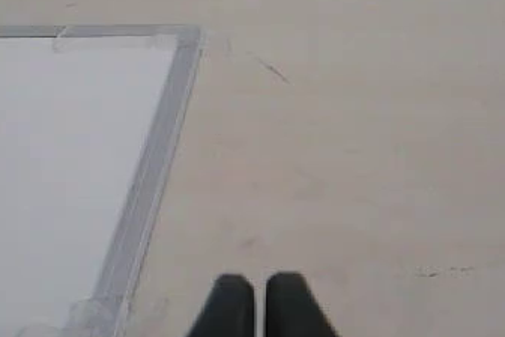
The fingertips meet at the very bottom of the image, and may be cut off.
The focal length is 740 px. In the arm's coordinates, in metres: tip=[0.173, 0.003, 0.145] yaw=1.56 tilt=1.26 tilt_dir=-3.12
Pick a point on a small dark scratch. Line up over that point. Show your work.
Small dark scratch: at (272, 69)
Spot straight below the gripper: below the image
Offset right in the image ≈ -0.010 m
Offset up in the image ≈ 0.338 m
Image right, in the arm's axes = (cos(yaw), sin(yaw)) = (cos(1.56), sin(1.56)) = (0.011, 1.000)
Image up, in the arm's axes = (-sin(yaw), cos(yaw)) = (-1.000, 0.011)
Move = offset right × image right + offset up × image up = -0.010 × (0.011, 1.000) + 0.338 × (-1.000, 0.011) = (-0.338, -0.006) m
Goal = tip + move = (0.173, 0.003) + (-0.338, -0.006) = (-0.165, -0.003) m
Distance to move = √((-0.338)² + (-0.006)²) = 0.338 m
Lined up already (within 0.02 m)? 0.338 ≥ 0.02, so no
